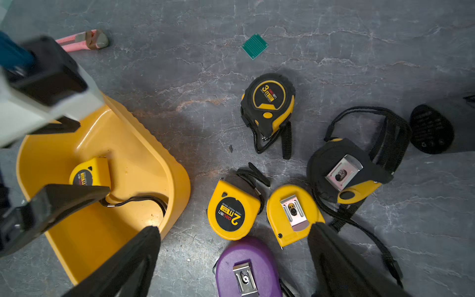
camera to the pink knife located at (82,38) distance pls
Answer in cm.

32 cm.

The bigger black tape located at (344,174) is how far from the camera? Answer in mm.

170 mm.

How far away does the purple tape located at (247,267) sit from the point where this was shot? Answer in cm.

18 cm.

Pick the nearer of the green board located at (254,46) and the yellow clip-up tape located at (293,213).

The yellow clip-up tape.

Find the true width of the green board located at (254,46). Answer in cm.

3 cm.

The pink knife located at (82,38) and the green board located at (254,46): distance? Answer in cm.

34 cm.

